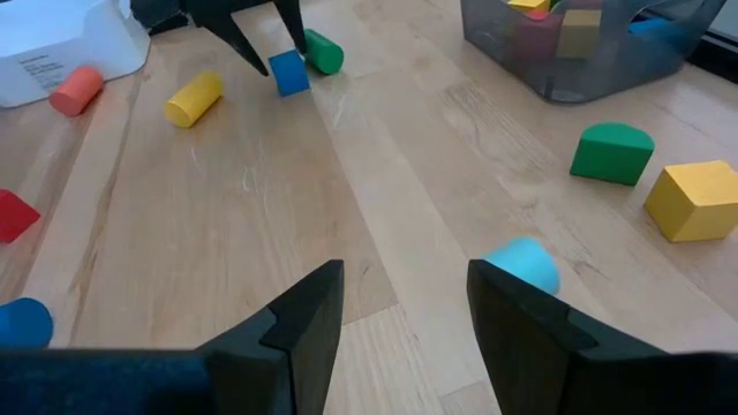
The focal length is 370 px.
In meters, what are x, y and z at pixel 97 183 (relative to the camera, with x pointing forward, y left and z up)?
(0.324, 0.239, 0.023)

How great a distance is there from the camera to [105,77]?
18.26 inches

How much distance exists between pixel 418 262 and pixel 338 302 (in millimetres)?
134

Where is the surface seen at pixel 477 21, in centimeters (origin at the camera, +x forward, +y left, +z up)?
(35.5, -10.3, 18.1)

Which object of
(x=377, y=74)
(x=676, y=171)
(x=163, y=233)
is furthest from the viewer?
(x=377, y=74)

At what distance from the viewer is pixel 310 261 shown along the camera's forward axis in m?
0.23

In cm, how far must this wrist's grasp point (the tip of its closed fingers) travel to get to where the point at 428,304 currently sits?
10.0

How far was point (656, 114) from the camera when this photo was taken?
0.27 meters

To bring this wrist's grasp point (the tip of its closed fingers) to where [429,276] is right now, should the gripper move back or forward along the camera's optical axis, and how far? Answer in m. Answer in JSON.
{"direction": "forward", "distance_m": 0.104}

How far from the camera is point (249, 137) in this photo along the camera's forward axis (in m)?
0.34

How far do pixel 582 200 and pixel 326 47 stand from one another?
275 millimetres

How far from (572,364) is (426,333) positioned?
0.453ft

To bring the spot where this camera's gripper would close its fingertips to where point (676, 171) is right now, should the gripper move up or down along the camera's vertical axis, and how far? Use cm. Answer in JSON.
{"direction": "up", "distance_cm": 3.9}

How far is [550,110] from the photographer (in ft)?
0.97

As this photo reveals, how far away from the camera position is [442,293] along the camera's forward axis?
0.20m

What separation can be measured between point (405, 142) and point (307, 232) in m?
0.11

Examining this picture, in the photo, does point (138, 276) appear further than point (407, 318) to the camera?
Yes

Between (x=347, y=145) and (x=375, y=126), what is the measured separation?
32 mm

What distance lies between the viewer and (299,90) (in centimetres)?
37.7

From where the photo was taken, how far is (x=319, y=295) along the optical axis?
0.08 metres

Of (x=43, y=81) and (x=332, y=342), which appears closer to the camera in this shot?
(x=332, y=342)

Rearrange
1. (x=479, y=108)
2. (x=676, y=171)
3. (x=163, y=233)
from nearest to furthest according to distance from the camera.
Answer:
(x=676, y=171) → (x=163, y=233) → (x=479, y=108)

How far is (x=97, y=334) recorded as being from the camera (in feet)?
0.72

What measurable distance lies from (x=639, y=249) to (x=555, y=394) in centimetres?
18.2

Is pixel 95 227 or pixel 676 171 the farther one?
pixel 95 227

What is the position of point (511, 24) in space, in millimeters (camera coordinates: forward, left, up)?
(305, -116, 153)

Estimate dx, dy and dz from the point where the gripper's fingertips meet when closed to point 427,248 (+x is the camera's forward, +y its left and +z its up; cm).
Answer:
(11.7, -2.4, -0.5)
